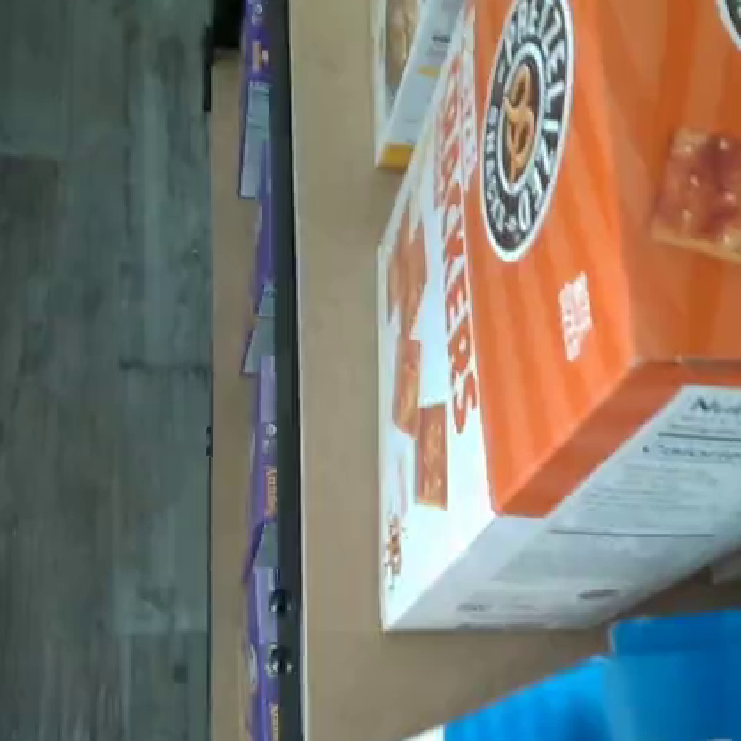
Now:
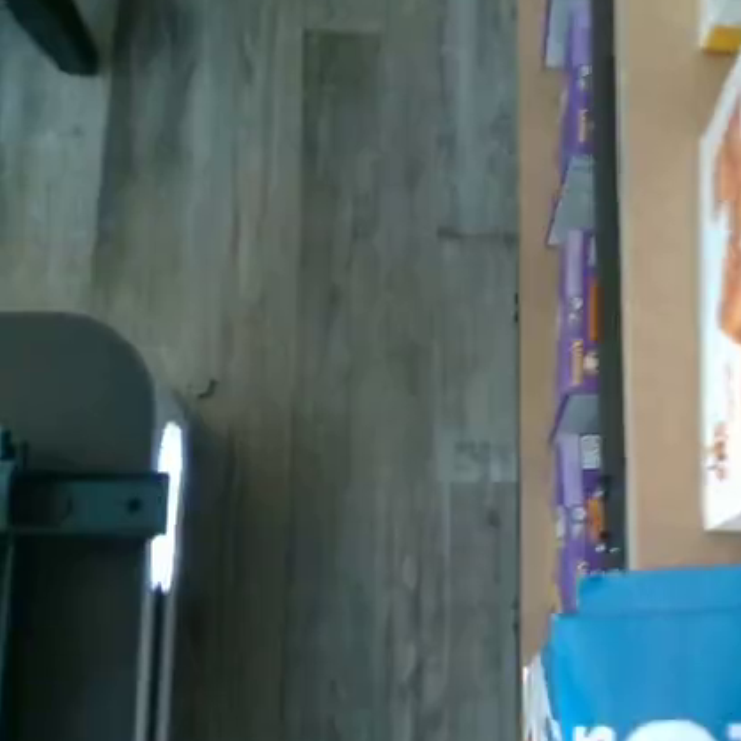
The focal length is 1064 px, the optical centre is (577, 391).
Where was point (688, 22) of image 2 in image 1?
[367, 141]
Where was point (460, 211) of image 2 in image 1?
[146, 342]
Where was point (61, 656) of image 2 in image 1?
out of view
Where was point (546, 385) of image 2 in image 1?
[241, 519]
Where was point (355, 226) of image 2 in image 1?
[24, 357]
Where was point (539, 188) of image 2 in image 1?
[235, 319]
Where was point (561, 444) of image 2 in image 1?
[255, 579]
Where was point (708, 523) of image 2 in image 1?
[385, 624]
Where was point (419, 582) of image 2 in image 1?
out of view
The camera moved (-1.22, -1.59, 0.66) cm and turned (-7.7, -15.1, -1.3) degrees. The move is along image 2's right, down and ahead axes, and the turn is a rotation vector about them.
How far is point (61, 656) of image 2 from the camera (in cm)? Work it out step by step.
Same point in image 1: out of view, so can't triangulate
Depth ≈ 68.4 cm
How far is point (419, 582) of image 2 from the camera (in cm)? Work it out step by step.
Same point in image 1: out of view, so can't triangulate
Depth ≈ 104.3 cm
